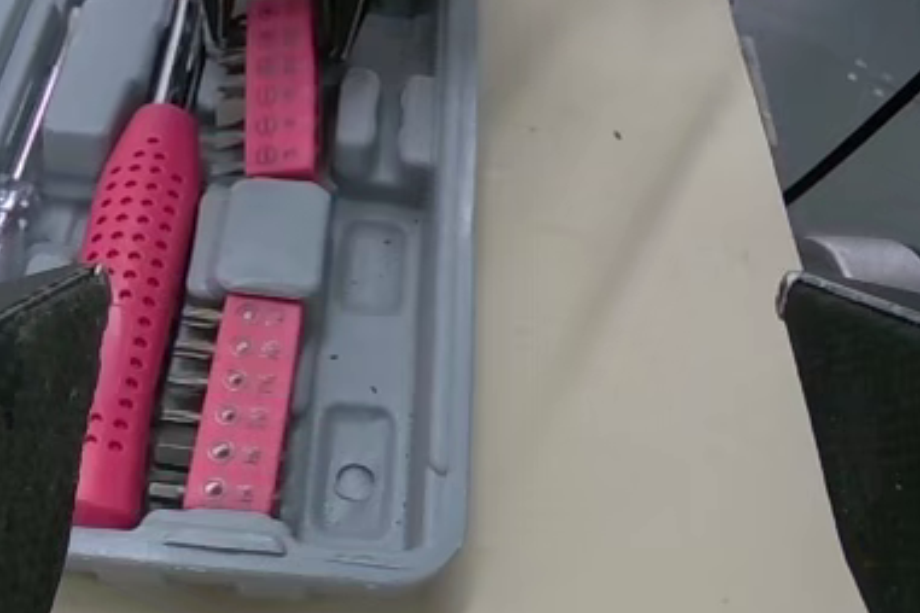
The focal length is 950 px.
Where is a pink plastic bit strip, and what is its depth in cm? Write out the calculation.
Location: (237, 457)
Opposite edges: (205, 399), (289, 412)
Size in pixels = √((289 - 205)² + (412 - 399)²) = 85 px
Physical size ≈ 1.6 cm
Distance = focal length · physical size / size in pixels = 950 · 1.6 / 85 = 17.9 cm
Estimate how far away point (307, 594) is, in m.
0.167
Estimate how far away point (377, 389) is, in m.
0.186
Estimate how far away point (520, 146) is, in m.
0.239
